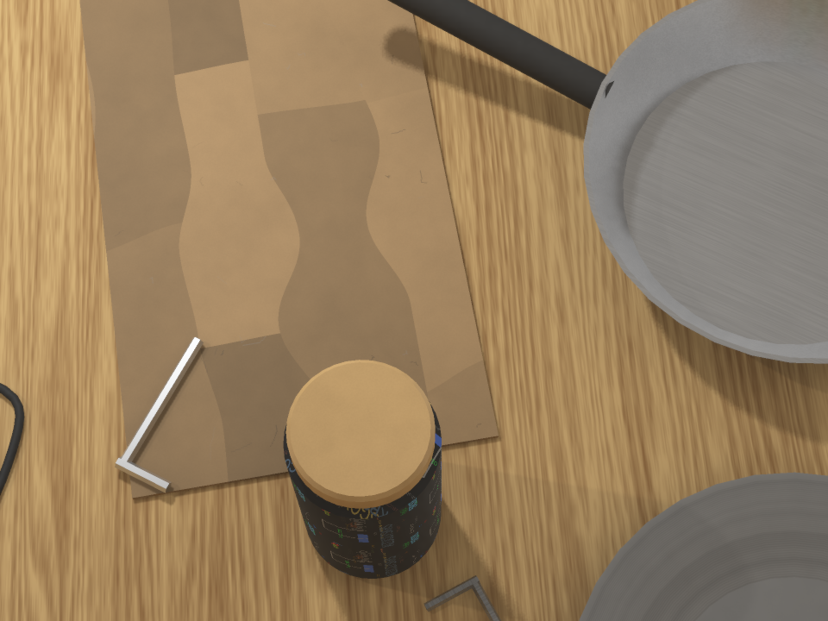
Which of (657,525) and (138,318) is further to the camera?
(138,318)

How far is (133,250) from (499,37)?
0.809 feet

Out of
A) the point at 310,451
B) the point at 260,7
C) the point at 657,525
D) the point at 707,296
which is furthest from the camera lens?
the point at 260,7

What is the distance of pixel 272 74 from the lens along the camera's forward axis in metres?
0.947

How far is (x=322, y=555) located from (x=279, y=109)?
28.0 centimetres

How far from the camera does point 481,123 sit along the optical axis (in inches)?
36.81

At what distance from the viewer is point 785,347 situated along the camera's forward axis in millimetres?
862

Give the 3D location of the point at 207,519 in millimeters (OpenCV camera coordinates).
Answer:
(-113, 114, 843)

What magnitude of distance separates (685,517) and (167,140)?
378 mm

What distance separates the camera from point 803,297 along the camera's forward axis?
0.884m

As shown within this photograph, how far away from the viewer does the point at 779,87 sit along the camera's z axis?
0.937 metres

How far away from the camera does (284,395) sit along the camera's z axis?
86.7cm

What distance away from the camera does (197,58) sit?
3.124ft

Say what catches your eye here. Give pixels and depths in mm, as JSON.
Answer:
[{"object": "jar", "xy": [366, 467], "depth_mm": 695}]

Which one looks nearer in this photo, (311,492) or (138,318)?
(311,492)

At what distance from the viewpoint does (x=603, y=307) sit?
88.8cm

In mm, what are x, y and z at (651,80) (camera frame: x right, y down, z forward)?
(142, -137, 921)

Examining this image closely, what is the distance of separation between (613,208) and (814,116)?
0.144 metres
